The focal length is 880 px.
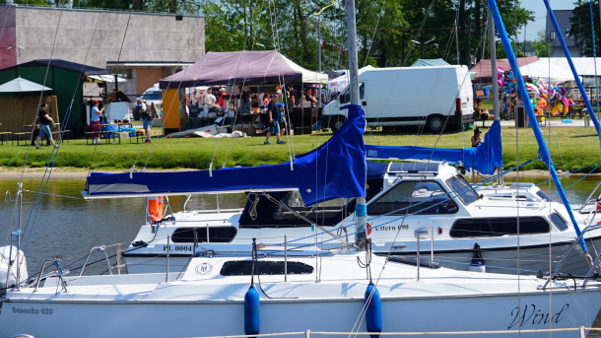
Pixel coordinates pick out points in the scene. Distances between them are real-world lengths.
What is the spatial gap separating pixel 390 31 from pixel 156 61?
1786 centimetres

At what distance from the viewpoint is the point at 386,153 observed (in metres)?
16.8

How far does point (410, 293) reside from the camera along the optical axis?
37.4 feet

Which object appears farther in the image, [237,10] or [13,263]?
[237,10]

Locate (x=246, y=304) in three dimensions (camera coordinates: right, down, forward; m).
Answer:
(-0.68, 1.71, 11.16)

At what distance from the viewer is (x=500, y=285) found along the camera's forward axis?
11.6 m

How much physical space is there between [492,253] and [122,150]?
19894 mm

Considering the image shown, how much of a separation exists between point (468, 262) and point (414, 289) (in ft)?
12.1

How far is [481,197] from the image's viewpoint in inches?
647

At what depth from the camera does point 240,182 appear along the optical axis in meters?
12.8

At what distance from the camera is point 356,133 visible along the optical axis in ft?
43.0

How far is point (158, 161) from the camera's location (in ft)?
99.8

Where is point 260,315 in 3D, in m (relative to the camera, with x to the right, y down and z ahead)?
(-0.51, 1.86, 11.26)

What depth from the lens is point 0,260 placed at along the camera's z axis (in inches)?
472

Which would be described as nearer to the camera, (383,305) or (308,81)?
(383,305)

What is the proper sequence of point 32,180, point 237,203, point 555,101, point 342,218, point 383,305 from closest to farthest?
point 383,305, point 342,218, point 237,203, point 32,180, point 555,101

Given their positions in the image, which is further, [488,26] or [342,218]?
[488,26]

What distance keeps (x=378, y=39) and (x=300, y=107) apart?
88.4 ft

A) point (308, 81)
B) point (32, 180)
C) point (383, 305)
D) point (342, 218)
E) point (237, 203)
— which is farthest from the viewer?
point (308, 81)

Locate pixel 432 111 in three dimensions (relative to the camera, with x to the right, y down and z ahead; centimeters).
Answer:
(548, -239, 3692)

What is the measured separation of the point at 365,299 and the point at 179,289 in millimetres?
2419

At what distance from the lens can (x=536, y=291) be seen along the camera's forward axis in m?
11.5

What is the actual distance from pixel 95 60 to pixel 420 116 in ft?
71.1
